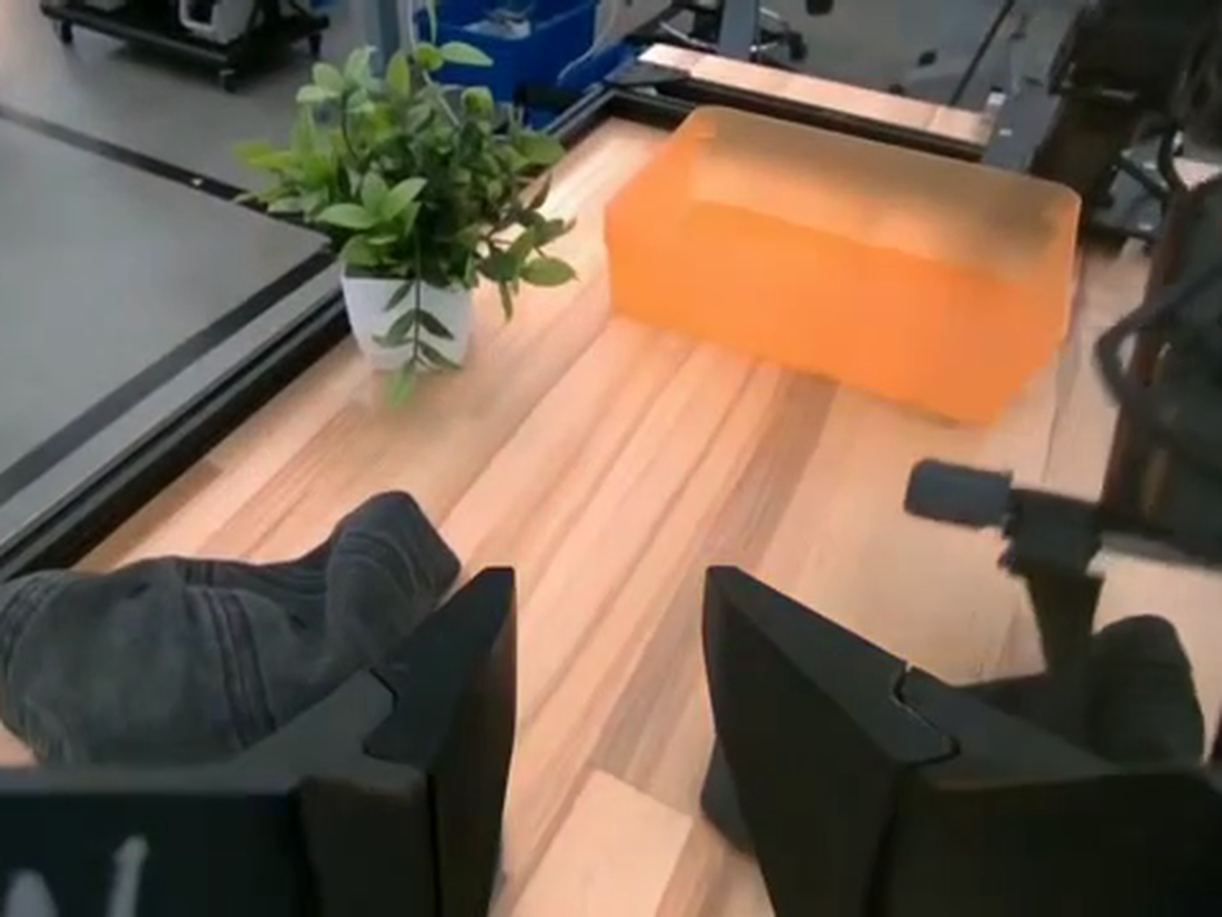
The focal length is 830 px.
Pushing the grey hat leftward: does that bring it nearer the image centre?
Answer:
no
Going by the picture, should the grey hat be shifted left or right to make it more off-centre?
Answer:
left
